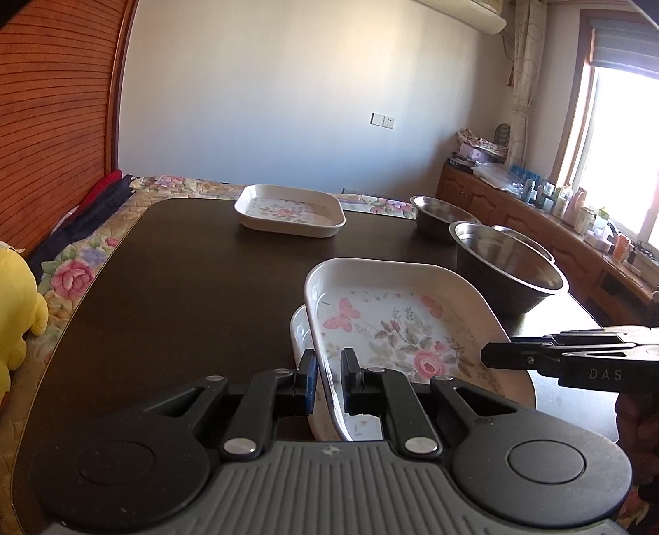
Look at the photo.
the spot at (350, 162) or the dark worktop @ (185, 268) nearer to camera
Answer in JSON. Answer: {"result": "dark worktop @ (185, 268)"}
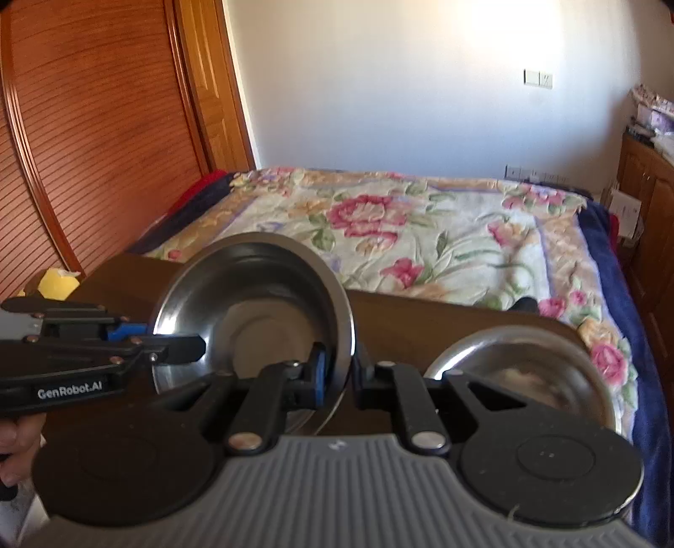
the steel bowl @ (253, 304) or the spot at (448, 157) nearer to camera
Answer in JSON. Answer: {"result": "steel bowl @ (253, 304)"}
